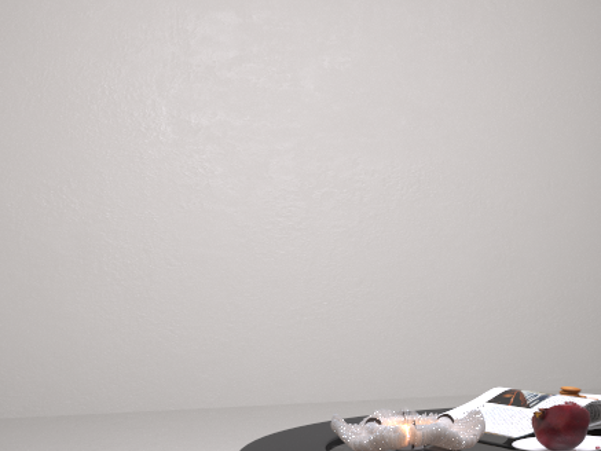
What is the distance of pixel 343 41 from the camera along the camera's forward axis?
6.84 metres

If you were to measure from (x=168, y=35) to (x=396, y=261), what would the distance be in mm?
1797

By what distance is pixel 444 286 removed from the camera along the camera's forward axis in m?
6.83

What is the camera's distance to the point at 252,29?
6.82m

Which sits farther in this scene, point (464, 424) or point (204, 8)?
point (204, 8)

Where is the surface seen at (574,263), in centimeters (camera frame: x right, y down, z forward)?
(156, 22, 688)

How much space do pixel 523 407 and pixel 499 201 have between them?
15.6 feet

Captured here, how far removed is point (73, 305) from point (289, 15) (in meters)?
1.99

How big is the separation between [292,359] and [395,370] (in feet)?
1.89

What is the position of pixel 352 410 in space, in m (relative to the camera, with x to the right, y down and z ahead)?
(0.27, 0.95, 6.34)

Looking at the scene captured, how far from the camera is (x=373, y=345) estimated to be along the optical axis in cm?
680

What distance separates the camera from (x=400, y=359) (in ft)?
22.3

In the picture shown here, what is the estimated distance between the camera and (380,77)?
6848mm

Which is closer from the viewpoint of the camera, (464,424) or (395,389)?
(464,424)

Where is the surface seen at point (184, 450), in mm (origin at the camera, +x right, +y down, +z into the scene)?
(-479, 937, 5207)

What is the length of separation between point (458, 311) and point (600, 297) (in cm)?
82

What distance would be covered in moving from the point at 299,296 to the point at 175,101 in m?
1.28

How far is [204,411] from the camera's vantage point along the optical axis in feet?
21.5

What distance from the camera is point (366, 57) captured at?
6850 millimetres

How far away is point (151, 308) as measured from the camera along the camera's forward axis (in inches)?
265

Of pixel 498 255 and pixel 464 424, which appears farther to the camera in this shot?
pixel 498 255
